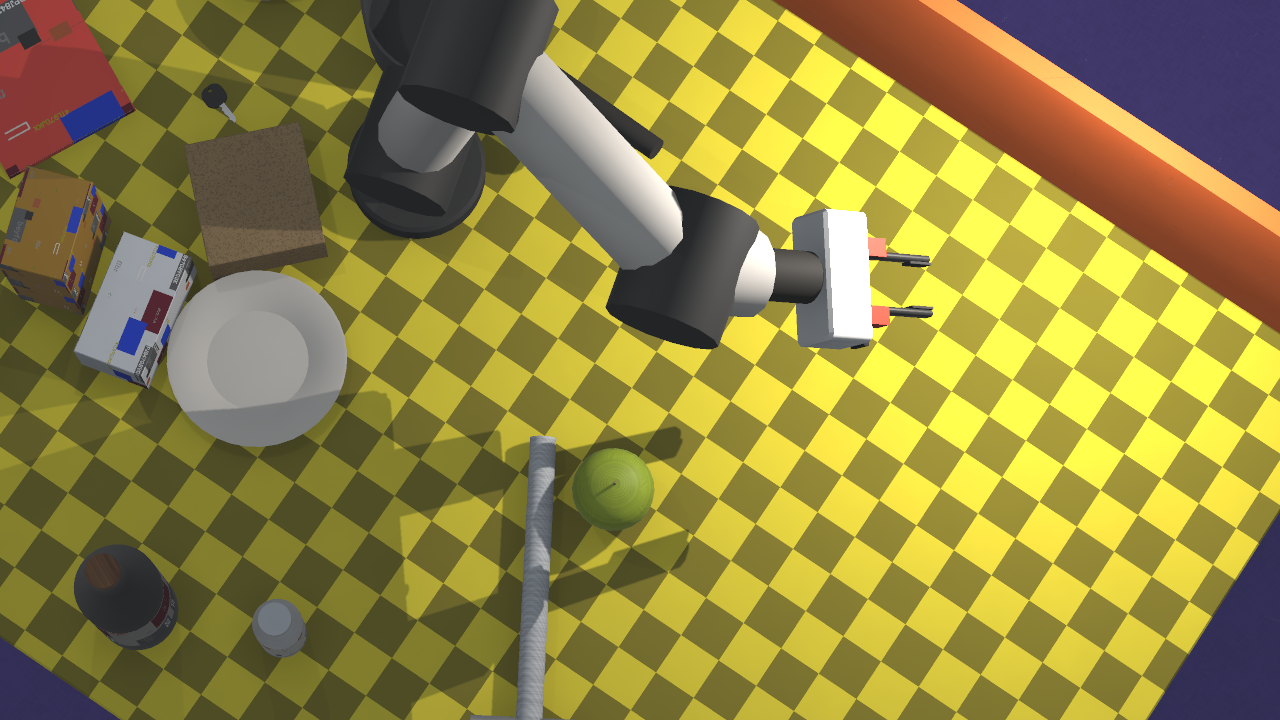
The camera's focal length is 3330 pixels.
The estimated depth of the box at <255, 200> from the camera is 3.16 metres.
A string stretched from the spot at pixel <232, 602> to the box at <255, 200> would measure 0.38 metres.
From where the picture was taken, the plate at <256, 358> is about 3.19 metres away.
